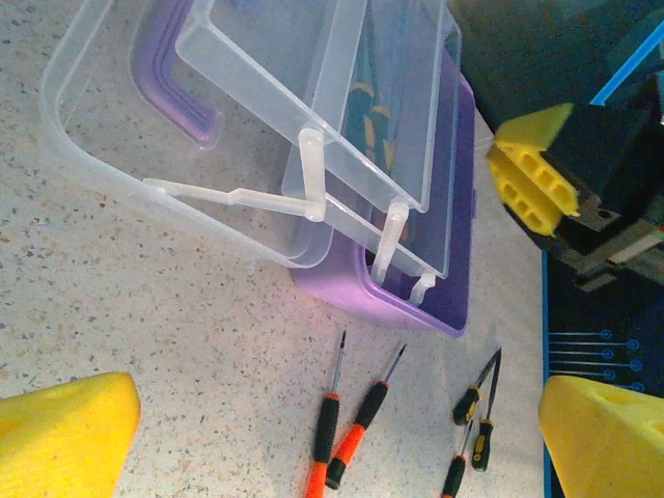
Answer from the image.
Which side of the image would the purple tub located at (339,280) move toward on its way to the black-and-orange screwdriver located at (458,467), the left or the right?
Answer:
right
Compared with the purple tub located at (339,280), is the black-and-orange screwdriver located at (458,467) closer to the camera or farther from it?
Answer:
farther
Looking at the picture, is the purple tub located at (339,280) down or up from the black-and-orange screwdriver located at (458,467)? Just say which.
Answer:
up
